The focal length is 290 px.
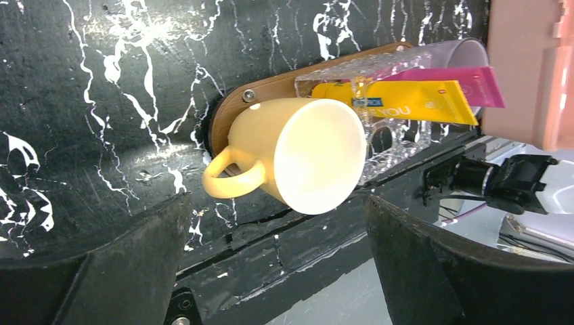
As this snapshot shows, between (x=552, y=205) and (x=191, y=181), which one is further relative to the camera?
(x=552, y=205)

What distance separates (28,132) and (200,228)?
0.539ft

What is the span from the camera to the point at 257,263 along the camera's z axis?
0.36m

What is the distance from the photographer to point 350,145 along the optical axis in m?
0.22

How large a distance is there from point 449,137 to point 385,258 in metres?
0.49

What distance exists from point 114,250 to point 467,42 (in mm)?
351

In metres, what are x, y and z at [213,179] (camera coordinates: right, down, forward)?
(-0.042, 0.008, 0.182)

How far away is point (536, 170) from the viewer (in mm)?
431

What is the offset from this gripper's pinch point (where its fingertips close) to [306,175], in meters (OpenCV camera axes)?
(0.021, -0.011, 0.065)

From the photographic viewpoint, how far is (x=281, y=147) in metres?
0.18

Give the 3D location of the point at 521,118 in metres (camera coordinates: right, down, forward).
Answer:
(0.408, -0.079, 0.491)

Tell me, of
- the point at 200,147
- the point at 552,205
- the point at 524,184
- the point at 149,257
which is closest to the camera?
the point at 149,257

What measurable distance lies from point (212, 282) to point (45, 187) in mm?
188

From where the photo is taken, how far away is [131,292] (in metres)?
0.09

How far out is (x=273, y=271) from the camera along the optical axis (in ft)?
1.23

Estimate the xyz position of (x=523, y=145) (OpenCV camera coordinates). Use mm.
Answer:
(582, -48, 694)

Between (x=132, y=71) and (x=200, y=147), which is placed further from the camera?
(x=200, y=147)

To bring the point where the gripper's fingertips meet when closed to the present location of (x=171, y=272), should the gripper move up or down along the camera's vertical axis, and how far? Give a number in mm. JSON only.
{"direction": "down", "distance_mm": 28}

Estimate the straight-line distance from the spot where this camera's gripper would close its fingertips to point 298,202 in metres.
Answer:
0.05

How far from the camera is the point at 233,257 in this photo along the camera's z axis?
33.9cm

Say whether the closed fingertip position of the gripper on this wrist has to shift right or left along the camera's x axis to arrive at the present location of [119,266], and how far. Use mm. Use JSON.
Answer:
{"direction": "left", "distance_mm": 44}

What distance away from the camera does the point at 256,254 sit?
355 millimetres

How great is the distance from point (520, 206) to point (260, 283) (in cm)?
40.5

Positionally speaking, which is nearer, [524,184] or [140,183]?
[140,183]

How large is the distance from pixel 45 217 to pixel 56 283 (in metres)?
0.22

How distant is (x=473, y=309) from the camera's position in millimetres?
67

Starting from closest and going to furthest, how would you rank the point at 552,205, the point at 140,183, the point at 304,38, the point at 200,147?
the point at 140,183
the point at 200,147
the point at 304,38
the point at 552,205
